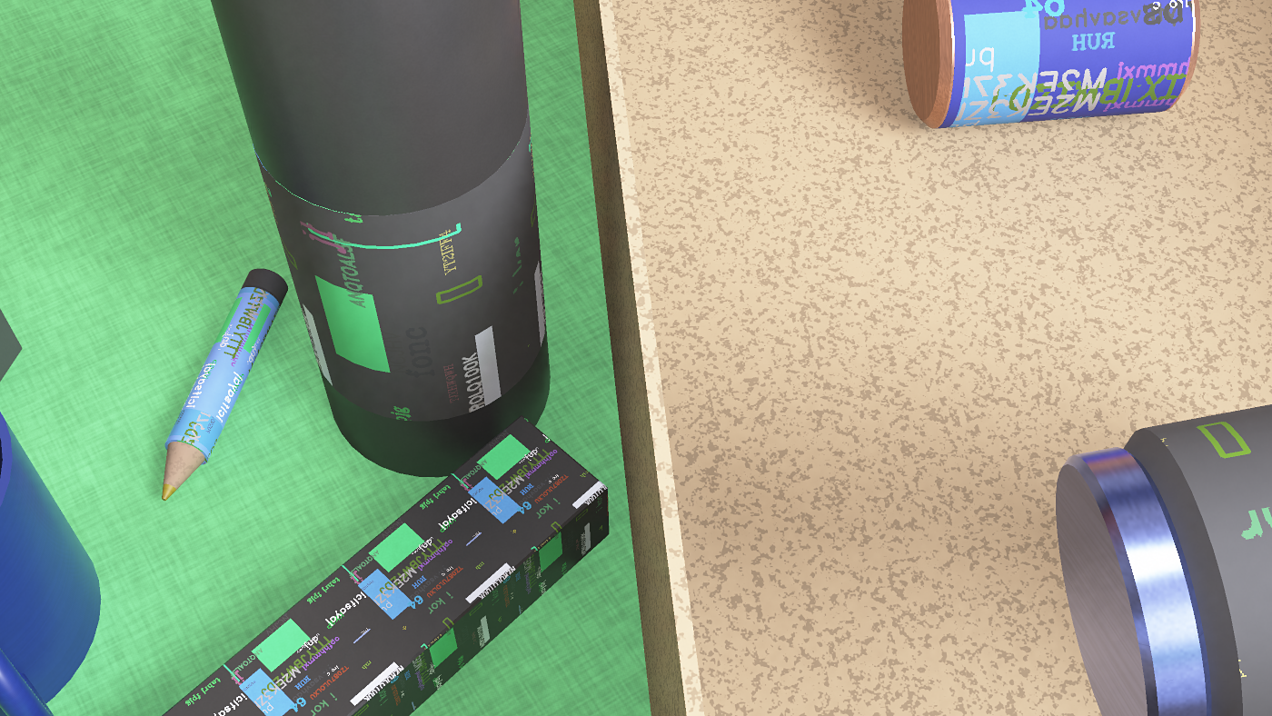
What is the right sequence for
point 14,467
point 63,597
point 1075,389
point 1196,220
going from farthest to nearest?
point 1196,220
point 1075,389
point 63,597
point 14,467

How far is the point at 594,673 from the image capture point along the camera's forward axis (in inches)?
21.83

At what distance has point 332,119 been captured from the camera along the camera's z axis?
44.0cm

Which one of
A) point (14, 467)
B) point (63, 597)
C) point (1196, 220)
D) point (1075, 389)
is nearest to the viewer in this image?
point (14, 467)

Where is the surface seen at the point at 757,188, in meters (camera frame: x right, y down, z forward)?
(0.053, -0.073, 0.680)

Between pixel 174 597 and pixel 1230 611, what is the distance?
1.228 feet

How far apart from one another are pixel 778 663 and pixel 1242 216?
29.3cm

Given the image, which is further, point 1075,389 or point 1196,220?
point 1196,220

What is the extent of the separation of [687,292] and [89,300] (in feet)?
0.812

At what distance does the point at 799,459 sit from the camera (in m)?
0.601

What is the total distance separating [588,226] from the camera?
67.1 centimetres

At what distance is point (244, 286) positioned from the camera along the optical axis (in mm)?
634

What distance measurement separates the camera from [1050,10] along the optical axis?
64.4 centimetres

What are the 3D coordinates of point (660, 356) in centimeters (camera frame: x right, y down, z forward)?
(1.0, -0.1, 62.9)

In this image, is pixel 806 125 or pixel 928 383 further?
pixel 806 125

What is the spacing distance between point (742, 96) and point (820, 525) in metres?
0.221

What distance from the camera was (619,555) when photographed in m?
0.581

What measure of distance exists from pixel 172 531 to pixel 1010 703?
312 mm

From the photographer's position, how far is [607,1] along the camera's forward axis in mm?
505

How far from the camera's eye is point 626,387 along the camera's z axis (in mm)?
532

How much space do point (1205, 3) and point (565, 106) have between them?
1.015ft

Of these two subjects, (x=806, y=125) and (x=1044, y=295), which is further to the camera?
(x=806, y=125)

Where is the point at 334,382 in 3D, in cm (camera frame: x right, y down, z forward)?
(-11.0, 0.9, 57.1)
